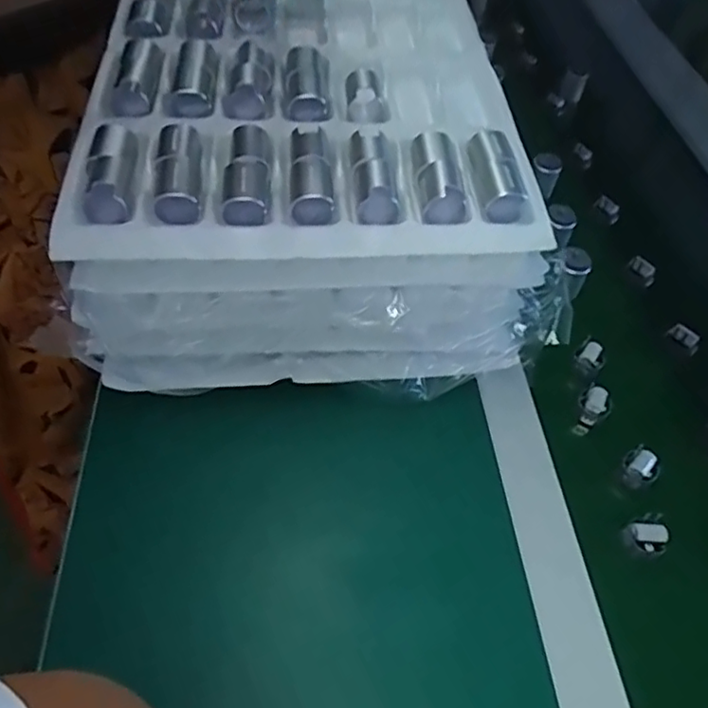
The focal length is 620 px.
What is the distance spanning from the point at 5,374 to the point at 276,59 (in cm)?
42.5

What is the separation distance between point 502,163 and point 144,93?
269 mm

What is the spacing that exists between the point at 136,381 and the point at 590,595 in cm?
35.3

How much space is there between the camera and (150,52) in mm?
470

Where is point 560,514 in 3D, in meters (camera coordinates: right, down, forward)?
(0.150, 0.116, 0.455)

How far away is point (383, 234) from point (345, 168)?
0.069 m

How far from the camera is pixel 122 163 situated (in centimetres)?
41.7

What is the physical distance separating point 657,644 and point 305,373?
0.300m

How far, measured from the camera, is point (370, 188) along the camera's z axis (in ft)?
1.334

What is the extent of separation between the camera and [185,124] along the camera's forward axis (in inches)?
16.90

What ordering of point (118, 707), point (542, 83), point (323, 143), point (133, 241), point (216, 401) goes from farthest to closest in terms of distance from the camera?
point (542, 83) → point (216, 401) → point (323, 143) → point (133, 241) → point (118, 707)

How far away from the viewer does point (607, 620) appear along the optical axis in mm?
416

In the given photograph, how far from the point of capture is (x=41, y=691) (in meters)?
0.294

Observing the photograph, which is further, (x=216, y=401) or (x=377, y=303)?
(x=216, y=401)

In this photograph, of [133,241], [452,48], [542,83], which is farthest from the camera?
[542,83]

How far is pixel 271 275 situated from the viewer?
40.2cm

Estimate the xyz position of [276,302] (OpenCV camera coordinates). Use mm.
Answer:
(-53, -35, 420)

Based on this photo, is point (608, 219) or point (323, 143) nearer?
point (323, 143)

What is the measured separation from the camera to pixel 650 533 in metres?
0.426

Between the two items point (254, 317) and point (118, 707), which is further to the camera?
point (254, 317)

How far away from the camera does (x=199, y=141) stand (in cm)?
43.0

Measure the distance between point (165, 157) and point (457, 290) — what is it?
214 mm

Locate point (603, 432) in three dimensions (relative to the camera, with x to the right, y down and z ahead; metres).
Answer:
(0.199, 0.063, 0.499)
